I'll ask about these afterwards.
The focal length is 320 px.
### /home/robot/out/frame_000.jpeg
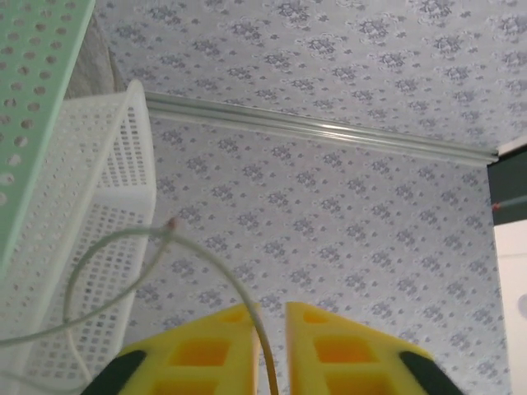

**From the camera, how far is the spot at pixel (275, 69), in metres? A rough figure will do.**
From the viewpoint of this photo, the spot at pixel (275, 69) is 0.62 meters away.

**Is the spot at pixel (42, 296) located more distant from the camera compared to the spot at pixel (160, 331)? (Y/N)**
N

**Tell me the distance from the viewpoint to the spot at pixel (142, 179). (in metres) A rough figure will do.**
Seen from the camera, the spot at pixel (142, 179) lies at a depth of 0.53 meters.

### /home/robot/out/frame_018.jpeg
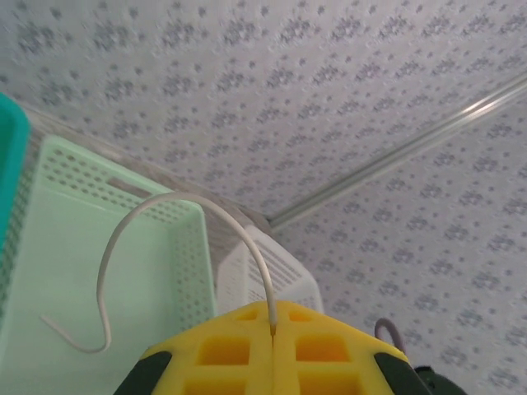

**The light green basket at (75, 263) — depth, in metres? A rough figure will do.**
Measured from the camera, the light green basket at (75, 263) is 0.40 meters away.

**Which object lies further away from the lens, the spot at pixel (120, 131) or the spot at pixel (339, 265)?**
Comparing how far the spot at pixel (120, 131) and the spot at pixel (339, 265) are from the camera, the farther is the spot at pixel (339, 265).

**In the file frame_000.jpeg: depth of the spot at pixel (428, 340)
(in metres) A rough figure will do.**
The spot at pixel (428, 340) is at a depth of 0.74 meters.

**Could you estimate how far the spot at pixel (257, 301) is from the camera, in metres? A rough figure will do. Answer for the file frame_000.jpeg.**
The camera is separated from the spot at pixel (257, 301) by 0.69 meters.

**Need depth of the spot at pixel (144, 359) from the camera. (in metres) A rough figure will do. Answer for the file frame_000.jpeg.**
Along the camera's viewing axis, the spot at pixel (144, 359) is 0.06 meters out.

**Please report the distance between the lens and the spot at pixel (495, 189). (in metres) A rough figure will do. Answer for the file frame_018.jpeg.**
Relative to the camera, the spot at pixel (495, 189) sits at a depth of 0.72 meters.

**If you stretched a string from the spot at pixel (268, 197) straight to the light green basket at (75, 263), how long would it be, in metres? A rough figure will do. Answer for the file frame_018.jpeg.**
The real-world distance between the spot at pixel (268, 197) and the light green basket at (75, 263) is approximately 0.56 meters.

